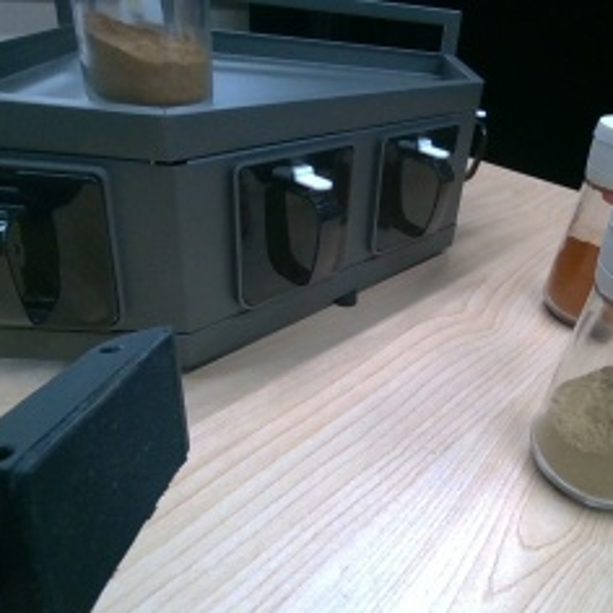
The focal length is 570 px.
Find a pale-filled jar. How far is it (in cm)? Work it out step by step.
Location: (144, 37)
Endpoints: (81, 53), (211, 53)
Size in pixels = 211 - 81 = 130 px
Real size ≈ 6.0 cm
Distance = focal length * real size / size in pixels = 570 * 6.0 / 130 = 26.3 cm
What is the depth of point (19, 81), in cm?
36.0
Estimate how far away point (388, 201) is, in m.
0.402
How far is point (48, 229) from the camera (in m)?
0.271
